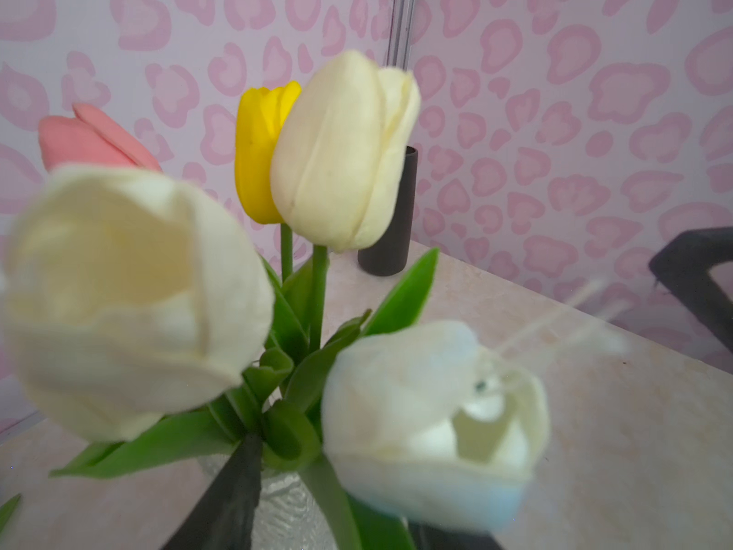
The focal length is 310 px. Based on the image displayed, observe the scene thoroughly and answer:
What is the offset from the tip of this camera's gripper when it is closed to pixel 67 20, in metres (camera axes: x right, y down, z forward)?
(-0.262, -0.270, 0.156)

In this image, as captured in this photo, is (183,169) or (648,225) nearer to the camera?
(183,169)

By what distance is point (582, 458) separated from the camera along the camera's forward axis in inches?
14.71

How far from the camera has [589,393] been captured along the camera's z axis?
447 millimetres

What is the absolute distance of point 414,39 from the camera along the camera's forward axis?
0.627 m

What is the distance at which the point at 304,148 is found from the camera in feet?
0.240

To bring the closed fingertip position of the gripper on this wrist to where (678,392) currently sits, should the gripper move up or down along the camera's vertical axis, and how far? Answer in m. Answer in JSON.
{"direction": "down", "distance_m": 0.097}

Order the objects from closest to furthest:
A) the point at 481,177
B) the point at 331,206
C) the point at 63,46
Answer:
the point at 331,206
the point at 63,46
the point at 481,177

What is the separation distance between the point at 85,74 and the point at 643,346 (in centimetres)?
80.7

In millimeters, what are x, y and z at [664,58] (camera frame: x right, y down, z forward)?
(405, -277, 477)

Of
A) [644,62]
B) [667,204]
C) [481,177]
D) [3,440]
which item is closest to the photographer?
[3,440]

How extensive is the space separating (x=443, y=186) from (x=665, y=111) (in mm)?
338

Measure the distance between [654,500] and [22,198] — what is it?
2.269ft

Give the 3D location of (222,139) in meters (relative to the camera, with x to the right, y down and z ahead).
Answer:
(-0.203, -0.178, 0.410)

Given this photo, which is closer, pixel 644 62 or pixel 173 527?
pixel 173 527

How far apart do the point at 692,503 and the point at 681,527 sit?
0.036 meters

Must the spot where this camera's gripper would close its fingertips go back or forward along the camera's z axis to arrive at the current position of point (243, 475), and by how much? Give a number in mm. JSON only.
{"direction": "back", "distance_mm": 20}

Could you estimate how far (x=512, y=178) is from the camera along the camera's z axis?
2.083 feet

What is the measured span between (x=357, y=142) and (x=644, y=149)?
0.637m

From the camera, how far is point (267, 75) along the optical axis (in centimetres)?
43.3

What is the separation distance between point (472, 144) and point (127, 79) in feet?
1.917

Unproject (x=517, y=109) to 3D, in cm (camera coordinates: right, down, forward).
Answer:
(26.4, -27.7, 58.7)

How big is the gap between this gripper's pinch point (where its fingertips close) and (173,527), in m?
0.285

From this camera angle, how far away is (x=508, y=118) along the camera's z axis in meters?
0.600

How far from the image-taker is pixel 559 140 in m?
0.575

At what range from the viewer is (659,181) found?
0.531m
